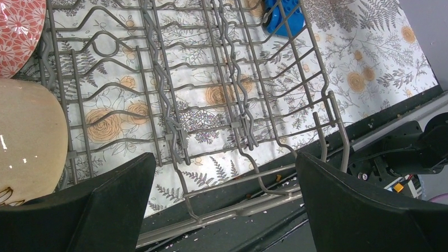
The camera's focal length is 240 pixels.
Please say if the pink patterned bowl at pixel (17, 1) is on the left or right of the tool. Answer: left
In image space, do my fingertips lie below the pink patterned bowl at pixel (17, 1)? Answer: yes
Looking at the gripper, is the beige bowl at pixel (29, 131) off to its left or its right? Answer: left
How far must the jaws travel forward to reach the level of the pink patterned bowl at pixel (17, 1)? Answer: 11.3 cm
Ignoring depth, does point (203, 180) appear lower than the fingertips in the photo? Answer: yes
